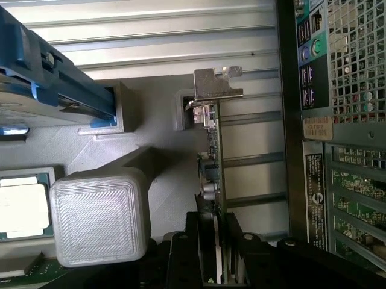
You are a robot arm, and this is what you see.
What distance is point 366,214 from the camera at? Answer: about 215 millimetres
What distance is point 224,129 from the camera at? Answer: about 221 millimetres
What distance is point 359,145 from the camera at? Answer: about 145 millimetres
